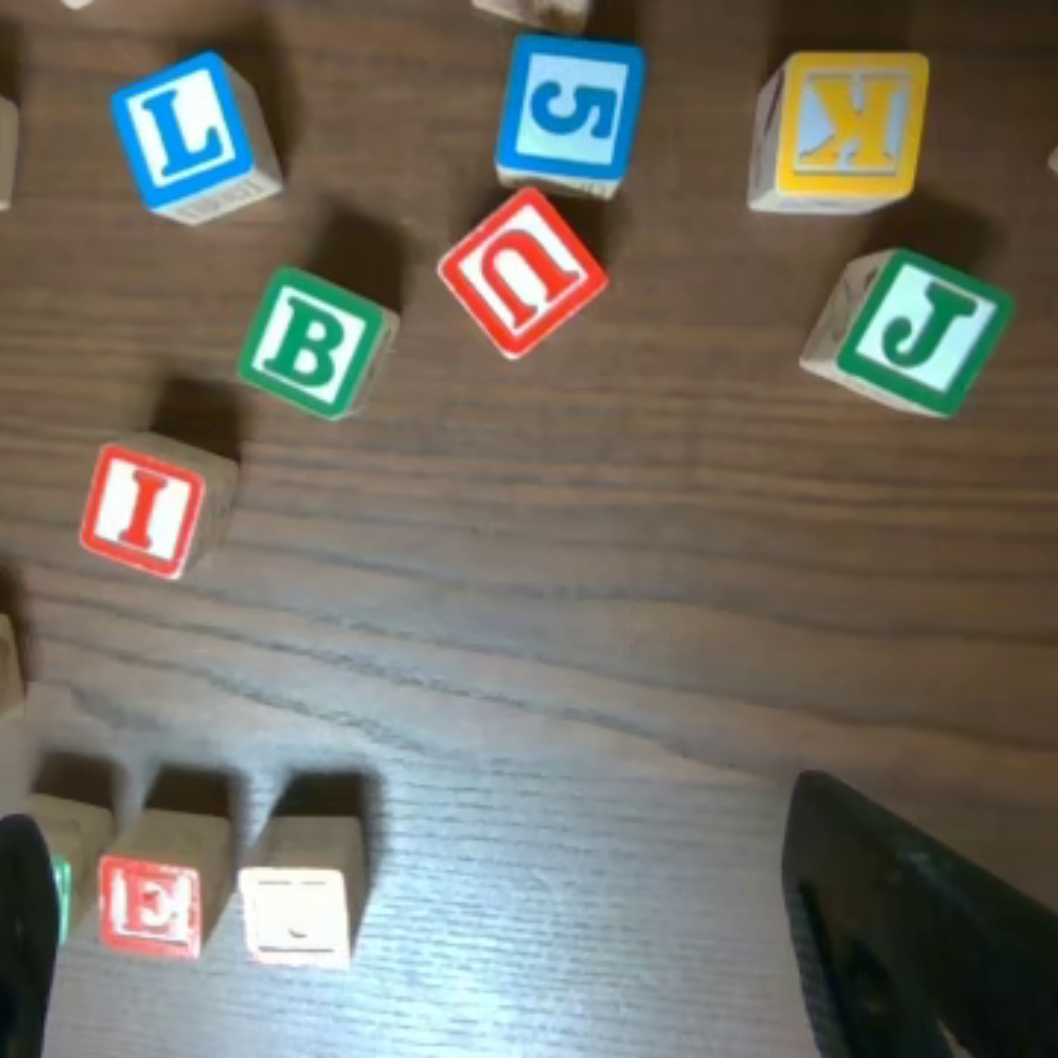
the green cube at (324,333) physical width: 32 mm
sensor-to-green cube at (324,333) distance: 236 mm
